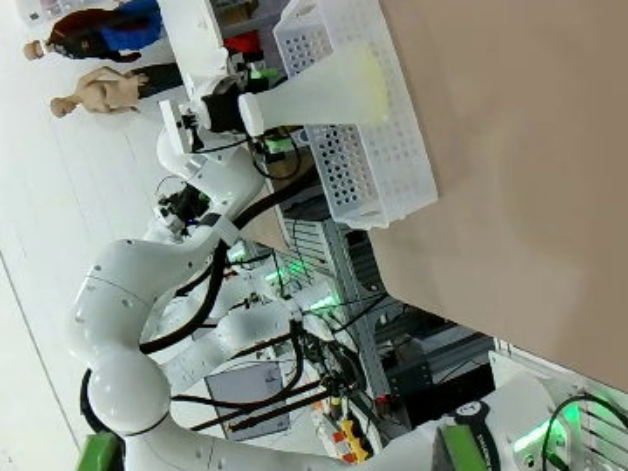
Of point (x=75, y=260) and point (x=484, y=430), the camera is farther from point (x=75, y=260).
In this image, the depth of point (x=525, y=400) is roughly 0.85 meters.
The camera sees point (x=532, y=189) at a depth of 0.54 meters.
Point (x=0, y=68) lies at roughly 4.06 meters from the camera.
